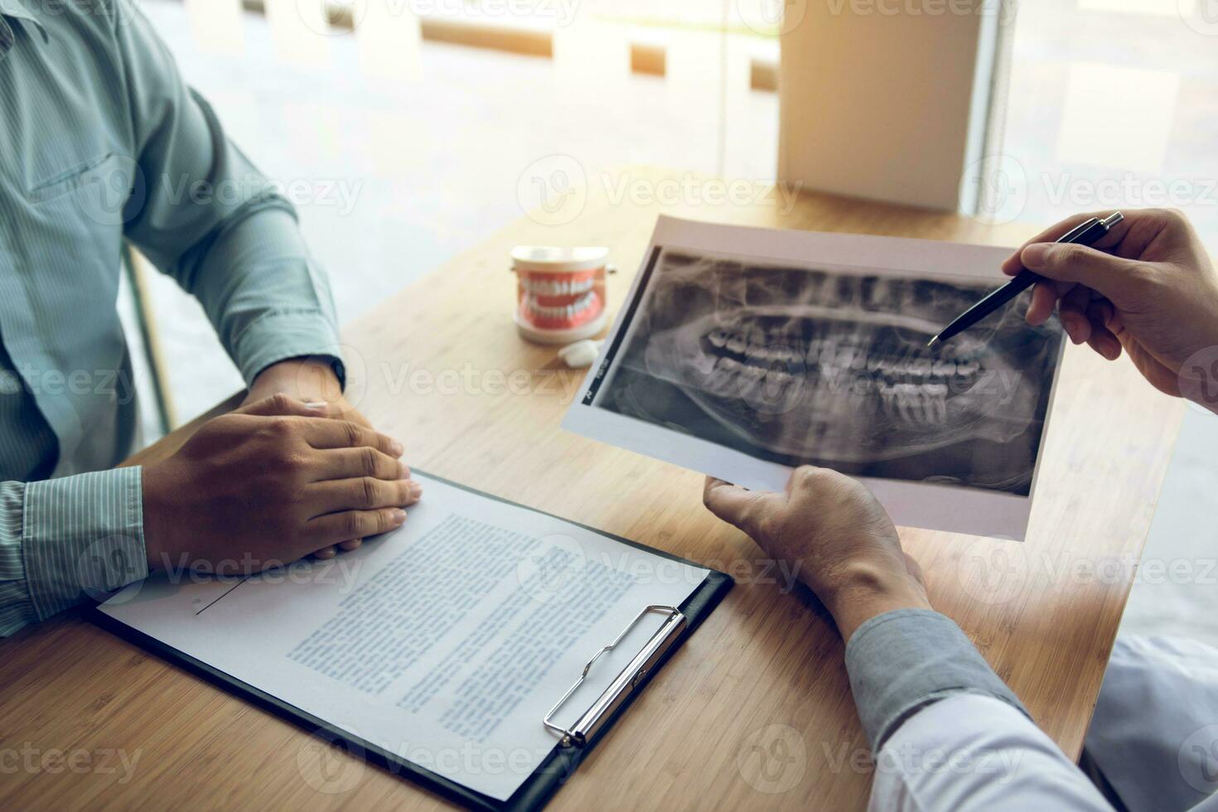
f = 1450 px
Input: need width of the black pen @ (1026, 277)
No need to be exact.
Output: 1cm
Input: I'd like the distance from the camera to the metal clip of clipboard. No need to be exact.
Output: 74cm
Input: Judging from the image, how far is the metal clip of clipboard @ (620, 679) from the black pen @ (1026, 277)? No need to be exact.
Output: 36cm
